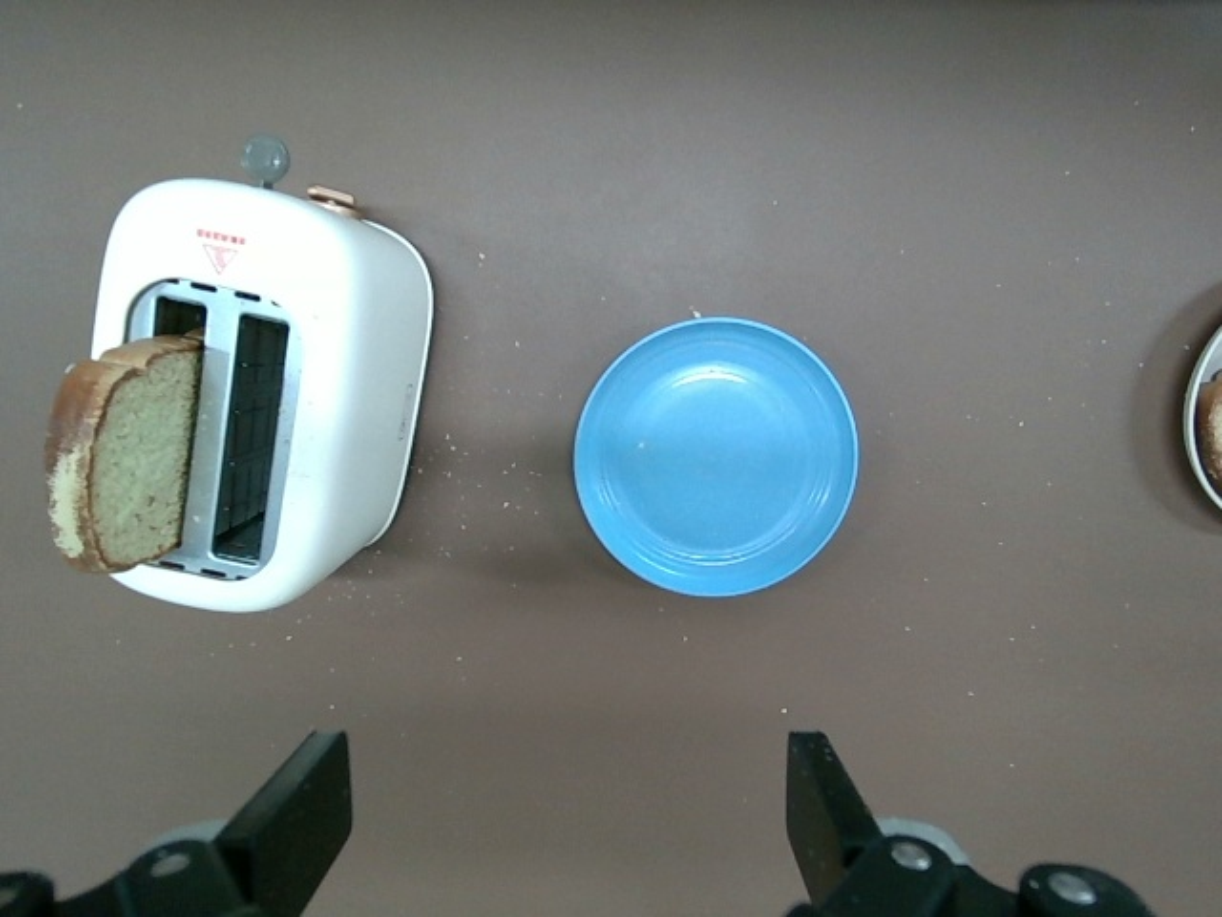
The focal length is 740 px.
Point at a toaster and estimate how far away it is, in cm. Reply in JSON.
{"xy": [308, 297], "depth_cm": 36.1}
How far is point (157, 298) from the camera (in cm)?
36.4
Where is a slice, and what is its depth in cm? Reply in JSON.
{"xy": [121, 430], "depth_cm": 32.0}
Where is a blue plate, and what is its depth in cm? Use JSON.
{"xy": [715, 459], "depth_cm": 53.4}
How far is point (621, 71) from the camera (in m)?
0.49
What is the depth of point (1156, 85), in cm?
49.7
